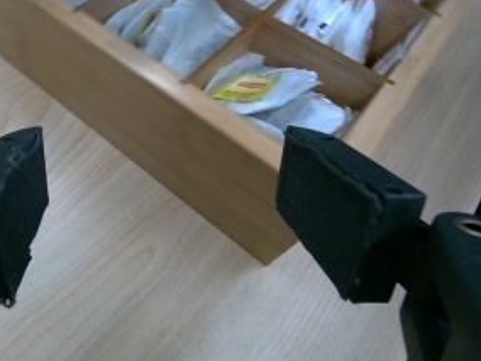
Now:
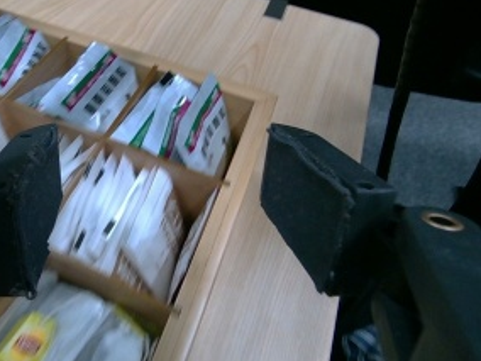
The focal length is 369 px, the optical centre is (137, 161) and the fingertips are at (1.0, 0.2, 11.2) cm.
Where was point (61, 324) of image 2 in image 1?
[283, 75]
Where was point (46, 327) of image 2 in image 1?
[267, 78]
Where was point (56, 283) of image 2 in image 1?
[262, 66]
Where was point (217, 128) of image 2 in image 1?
out of view
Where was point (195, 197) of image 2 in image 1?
[394, 31]
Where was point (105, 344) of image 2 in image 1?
[312, 104]
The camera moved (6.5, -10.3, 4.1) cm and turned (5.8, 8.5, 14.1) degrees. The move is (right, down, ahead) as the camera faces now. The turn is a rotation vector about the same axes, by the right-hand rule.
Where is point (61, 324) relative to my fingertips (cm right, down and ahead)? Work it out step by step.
In image 1: (283, 75)
Lens distortion: small
Without the rotation = (283, 75) rotated by (-5.8, -8.5, -14.1) degrees = (202, 92)
Disparity in y = 92 − 324 = -232 px
Pixels from centre = 92 − 161 = -69 px
Depth = (focal length × move down − pixels from centre × move ahead) / disparity = (369 × (-10.3) − (-69) × 4.1) / (-232) = (-3800.7 − (-282.9)) / (-232) = -3517.8 / (-232) = 15.2 cm
Right of the camera = (x − centre x) × depth / focal length = (61 − 137) × 15.2 / 369 = -3.1 cm
Down from the camera = (y − centre y) × depth / focal length = (324 − 161) × 15.2 / 369 = 6.7 cm
Offset = (right, down, depth) − fingertips = (-3.1, 6.7, 15.2) − (1.0, 0.2, 11.2) = (-4.1, 6.5, 4.0) cm
Is that point where the fingertips would close? no
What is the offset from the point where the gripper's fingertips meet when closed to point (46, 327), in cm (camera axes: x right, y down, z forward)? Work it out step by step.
In image 1: (267, 78)
Lens distortion: small
Without the rotation = (267, 78) rotated by (-5.8, -8.5, -14.1) degrees = (189, 98)
Disparity in y = 98 − 327 = -229 px
Pixels from centre = 98 − 161 = -63 px
Depth = (focal length × move down − pixels from centre × move ahead) / disparity = (369 × (-10.3) − (-63) × 4.1) / (-229) = (-3800.7 − (-258.3)) / (-229) = -3542.4 / (-229) = 15.5 cm
Right of the camera = (x − centre x) × depth / focal length = (46 − 137) × 15.5 / 369 = -3.8 cm
Down from the camera = (y − centre y) × depth / focal length = (327 − 161) × 15.5 / 369 = 7.0 cm
Offset = (right, down, depth) − fingertips = (-3.8, 7.0, 15.5) − (1.0, 0.2, 11.2) = (-4.8, 6.8, 4.3) cm
Is that point where the fingertips would close? no
